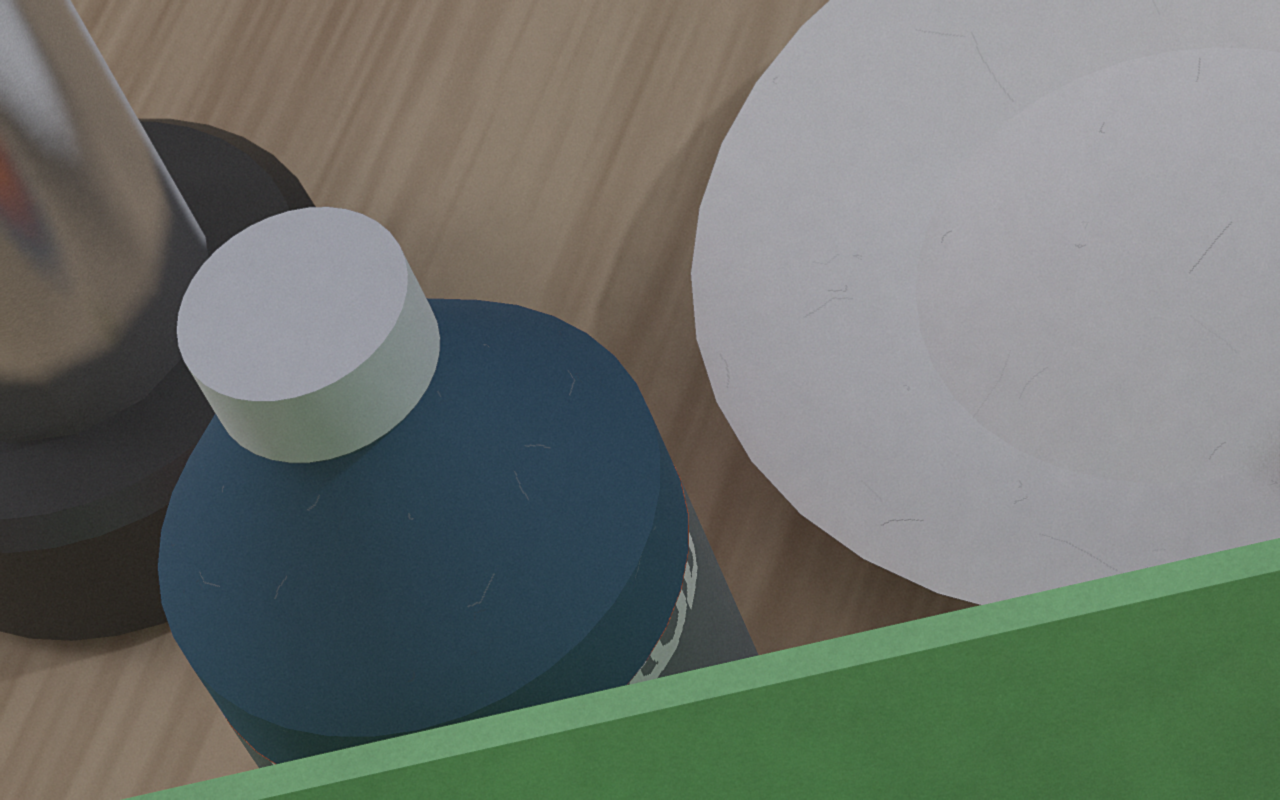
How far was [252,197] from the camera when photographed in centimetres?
61.7

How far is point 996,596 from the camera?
550 millimetres

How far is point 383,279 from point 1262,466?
183 mm

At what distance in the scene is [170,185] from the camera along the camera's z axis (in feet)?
1.966

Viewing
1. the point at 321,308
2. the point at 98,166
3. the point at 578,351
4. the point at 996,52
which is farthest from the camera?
the point at 996,52

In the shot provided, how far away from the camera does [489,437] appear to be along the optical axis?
0.455 metres

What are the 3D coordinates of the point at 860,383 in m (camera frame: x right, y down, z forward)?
(0.036, -0.003, 0.591)

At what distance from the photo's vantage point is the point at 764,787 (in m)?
0.445

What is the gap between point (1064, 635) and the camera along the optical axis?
0.425 m

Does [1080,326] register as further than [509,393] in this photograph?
Yes

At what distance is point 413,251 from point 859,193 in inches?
3.35

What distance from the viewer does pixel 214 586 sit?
1.526ft

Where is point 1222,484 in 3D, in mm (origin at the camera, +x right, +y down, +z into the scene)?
(92, 13, 567)

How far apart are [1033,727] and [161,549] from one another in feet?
0.402

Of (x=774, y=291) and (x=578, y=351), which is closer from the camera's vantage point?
(x=578, y=351)

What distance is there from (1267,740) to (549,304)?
0.216 m

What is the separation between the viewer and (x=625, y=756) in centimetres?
43.7
